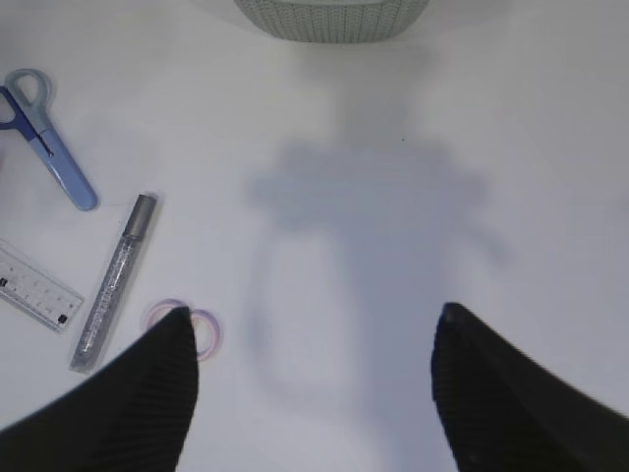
- Give the depth of the point at (118, 131) relative to the camera. [centimetres]
- 36.6 cm
- How far away from the viewer does the silver glue pen at (113, 285) sit? [centimetres]
- 34.1 cm
- Guess how far the pink scissors at (214, 329) is from the lens. [centimetres]
- 34.3 cm
